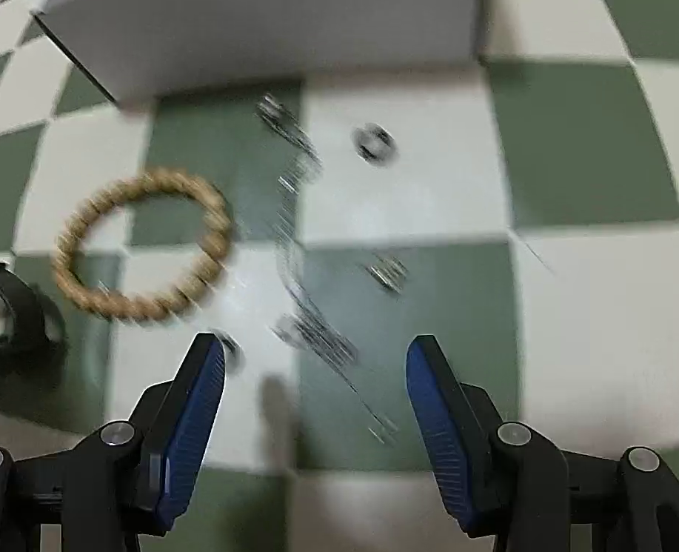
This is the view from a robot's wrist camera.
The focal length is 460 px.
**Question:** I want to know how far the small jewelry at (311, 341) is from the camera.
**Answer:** 149 mm.

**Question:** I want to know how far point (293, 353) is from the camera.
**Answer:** 149 mm.

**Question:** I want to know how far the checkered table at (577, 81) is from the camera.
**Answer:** 157 mm.

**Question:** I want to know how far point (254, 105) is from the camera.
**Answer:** 178 mm.

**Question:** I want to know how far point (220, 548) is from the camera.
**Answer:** 134 mm.

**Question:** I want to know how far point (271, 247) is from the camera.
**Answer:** 160 mm.

